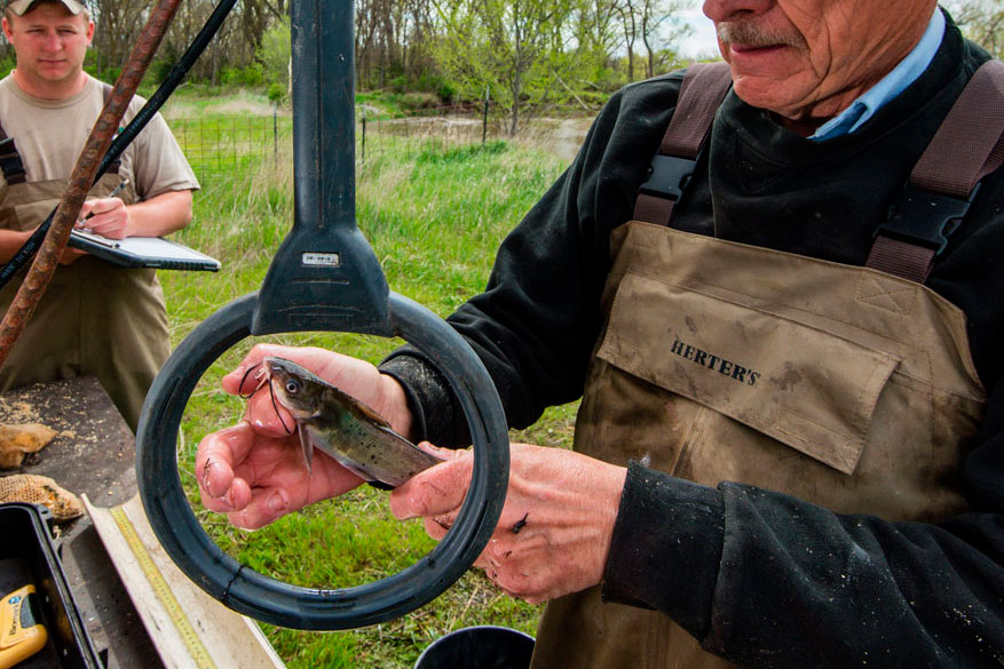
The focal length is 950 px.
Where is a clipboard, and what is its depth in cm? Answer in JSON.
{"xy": [144, 253], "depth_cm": 179.3}
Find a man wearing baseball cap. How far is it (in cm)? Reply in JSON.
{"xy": [29, 178], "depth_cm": 206.6}
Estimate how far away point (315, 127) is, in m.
0.571
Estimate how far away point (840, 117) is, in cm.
97.7
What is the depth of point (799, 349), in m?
0.934
